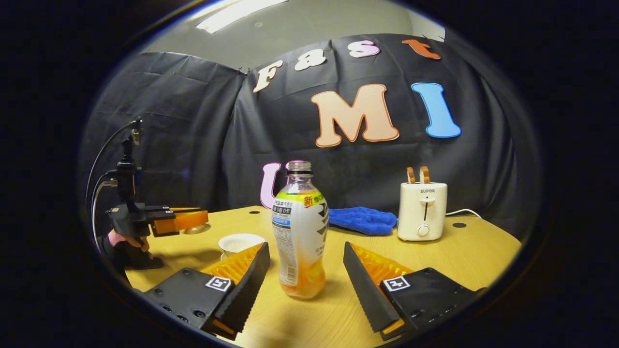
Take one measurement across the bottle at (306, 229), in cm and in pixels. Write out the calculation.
True size ≈ 5.6 cm
Edges: (272, 229), (327, 229)
Apparent size = 327 - 272 = 55 px
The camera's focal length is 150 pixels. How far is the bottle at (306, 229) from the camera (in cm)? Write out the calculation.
Distance from the camera = focal length * true size / apparent size = 150 * 5.6 / 55 = 15.3 cm
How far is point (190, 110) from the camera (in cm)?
79.1
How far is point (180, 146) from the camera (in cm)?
74.6
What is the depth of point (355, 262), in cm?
10.4
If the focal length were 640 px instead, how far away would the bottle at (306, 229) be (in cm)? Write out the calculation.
Distance from the camera = focal length * true size / apparent size = 640 * 5.6 / 55 = 65.2 cm
